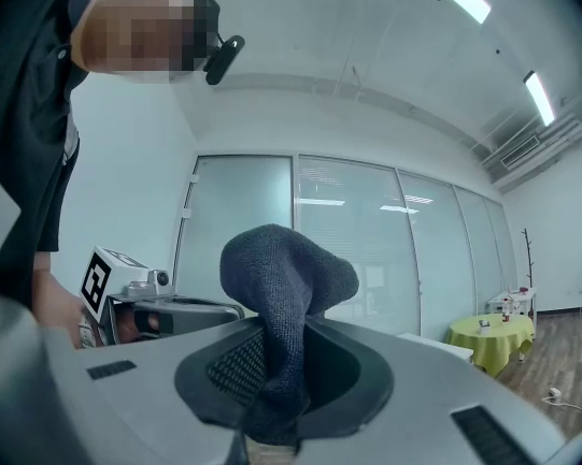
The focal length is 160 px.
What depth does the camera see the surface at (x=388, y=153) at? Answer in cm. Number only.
162.1

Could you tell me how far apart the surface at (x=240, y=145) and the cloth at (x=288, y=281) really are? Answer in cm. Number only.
165.6

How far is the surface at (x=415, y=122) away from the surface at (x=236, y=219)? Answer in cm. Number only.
300.7

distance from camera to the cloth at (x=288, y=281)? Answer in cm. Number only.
9.6

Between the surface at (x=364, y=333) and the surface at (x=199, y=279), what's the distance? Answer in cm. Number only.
126.6

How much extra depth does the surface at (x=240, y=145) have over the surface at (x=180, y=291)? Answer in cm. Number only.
38.6

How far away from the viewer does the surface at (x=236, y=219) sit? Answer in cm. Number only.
122.7

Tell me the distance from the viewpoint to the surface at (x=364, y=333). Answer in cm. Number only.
7.0

